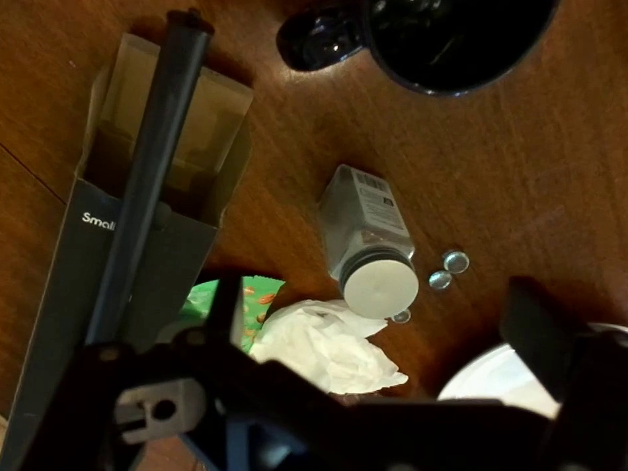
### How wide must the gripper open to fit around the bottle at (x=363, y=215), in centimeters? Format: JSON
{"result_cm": 5.3}

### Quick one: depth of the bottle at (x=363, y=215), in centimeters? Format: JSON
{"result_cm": 28.9}

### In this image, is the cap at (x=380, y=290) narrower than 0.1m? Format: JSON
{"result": true}

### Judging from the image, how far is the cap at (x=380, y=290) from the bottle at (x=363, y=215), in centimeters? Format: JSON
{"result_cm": 4.6}

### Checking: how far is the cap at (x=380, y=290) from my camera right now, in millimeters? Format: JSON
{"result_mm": 272}

